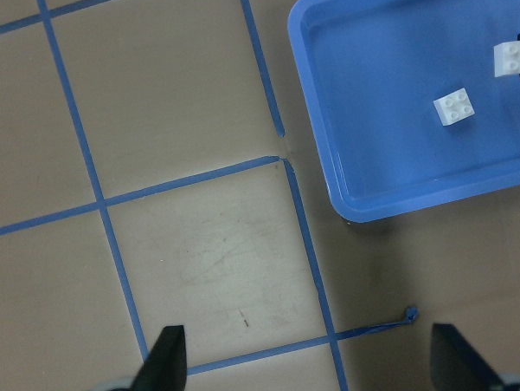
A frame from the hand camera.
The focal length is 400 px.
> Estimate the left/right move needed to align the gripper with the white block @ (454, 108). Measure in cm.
right by 18.8
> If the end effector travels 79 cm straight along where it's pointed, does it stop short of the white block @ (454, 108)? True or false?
False
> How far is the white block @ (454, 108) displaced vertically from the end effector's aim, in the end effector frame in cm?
up by 11.0
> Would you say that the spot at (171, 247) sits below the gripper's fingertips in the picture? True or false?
False
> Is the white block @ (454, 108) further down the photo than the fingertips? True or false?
False
